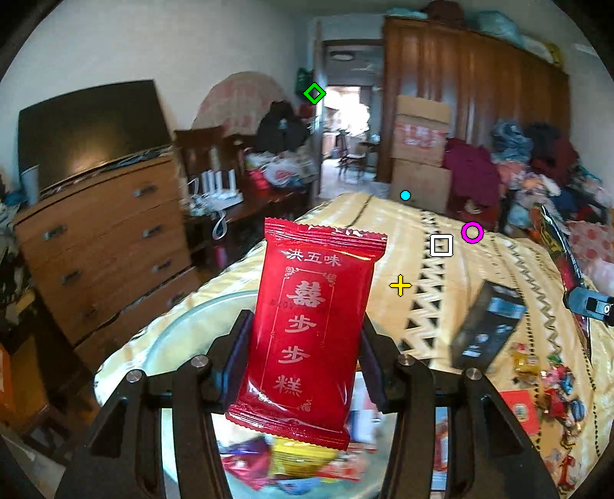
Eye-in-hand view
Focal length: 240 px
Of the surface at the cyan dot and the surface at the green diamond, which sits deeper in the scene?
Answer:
The surface at the green diamond.
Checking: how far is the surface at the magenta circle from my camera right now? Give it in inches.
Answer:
39.9 inches.
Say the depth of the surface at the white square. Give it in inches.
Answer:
33.3 inches.
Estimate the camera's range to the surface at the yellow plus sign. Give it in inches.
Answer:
24.2 inches.
